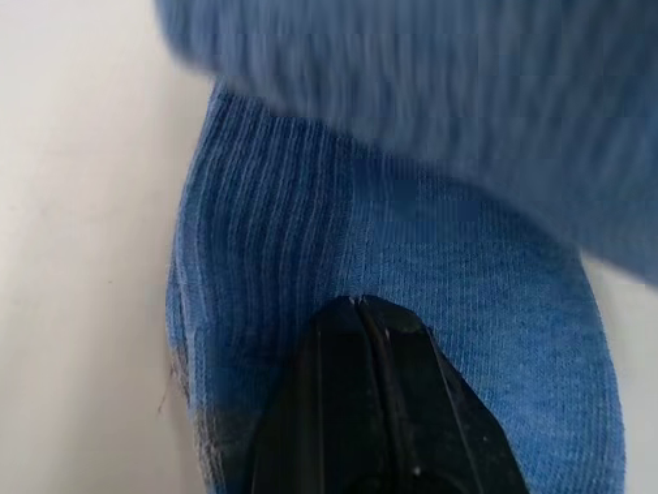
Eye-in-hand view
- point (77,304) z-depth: 10.0 cm
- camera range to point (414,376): 6.6 cm
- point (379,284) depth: 9.7 cm
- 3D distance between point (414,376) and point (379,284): 3.3 cm
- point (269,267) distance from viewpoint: 9.2 cm
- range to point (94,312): 9.9 cm
